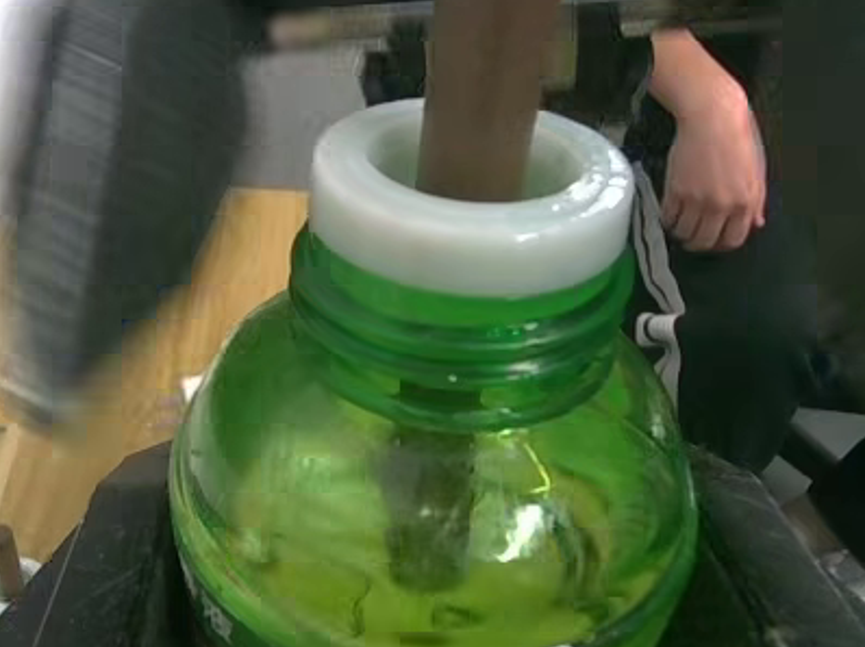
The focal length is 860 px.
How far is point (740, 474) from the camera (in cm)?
7.7
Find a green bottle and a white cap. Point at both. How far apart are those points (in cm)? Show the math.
Green bottle: pixel (433, 513), depth ≈ 6.2 cm
White cap: pixel (550, 242), depth ≈ 5.4 cm
Gap across the image ≈ 1.9 cm
Depth gap = 6.2 − 5.4 = 0.8 cm
Straight-line distance = √(gap across the image² + depth gap²) = √(1.9² + 0.8²) = 2.1 cm
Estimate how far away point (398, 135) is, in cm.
6.6
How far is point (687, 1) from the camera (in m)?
0.094
